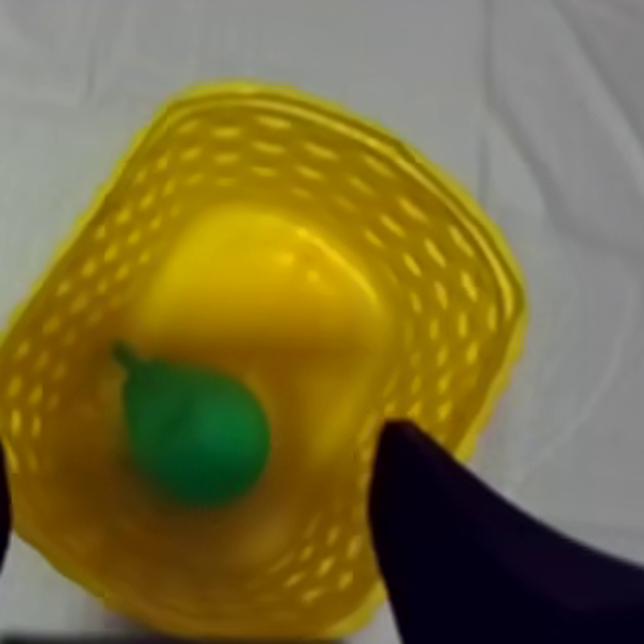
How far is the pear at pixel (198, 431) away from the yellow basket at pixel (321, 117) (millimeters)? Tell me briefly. Straight-line distance, the pear at pixel (198, 431) to the yellow basket at pixel (321, 117): 145mm.
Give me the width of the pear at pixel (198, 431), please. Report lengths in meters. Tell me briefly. The real width of the pear at pixel (198, 431) is roughly 0.069m.
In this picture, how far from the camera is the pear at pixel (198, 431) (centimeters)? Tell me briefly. Along the camera's viewing axis, the pear at pixel (198, 431) is 33.0cm out.
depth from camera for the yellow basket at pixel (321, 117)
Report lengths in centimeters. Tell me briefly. The yellow basket at pixel (321, 117) lies at roughly 30.1cm from the camera.
